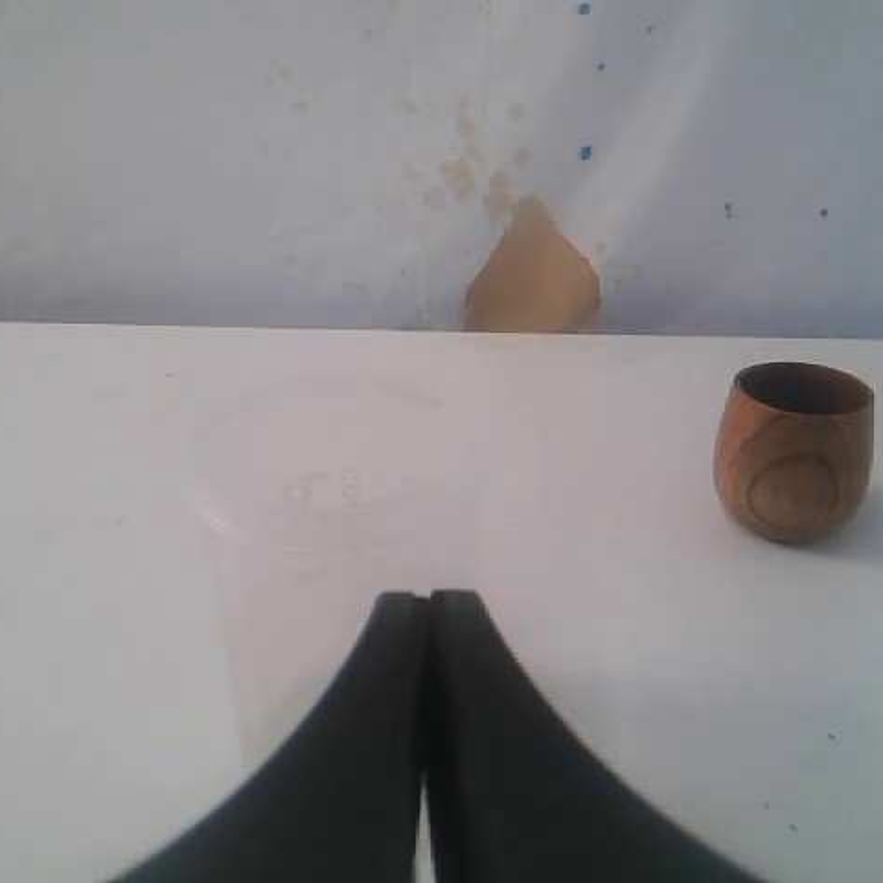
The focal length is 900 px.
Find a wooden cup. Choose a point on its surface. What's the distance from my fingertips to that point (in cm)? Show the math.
Where the fingertips would meet: at (427, 643), depth ≈ 12.0 cm
Wooden cup: at (793, 451), depth ≈ 43.9 cm
Ahead = object depth - fingertip depth = 43.9 - 12.0 = 31.9 cm
Right of the fingertips ≈ 18.1 cm
Down from the fingertips ≈ -0.8 cm
Total distance = sqrt(ahead^2 + right^2 + down^2) = sqrt(31.9^2 + 18.1^2 + (-0.8)^2) = 36.7 cm
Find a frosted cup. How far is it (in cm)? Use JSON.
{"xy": [339, 488], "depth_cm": 27.9}
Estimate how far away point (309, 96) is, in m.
0.719
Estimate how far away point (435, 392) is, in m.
0.652
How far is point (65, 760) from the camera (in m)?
0.348
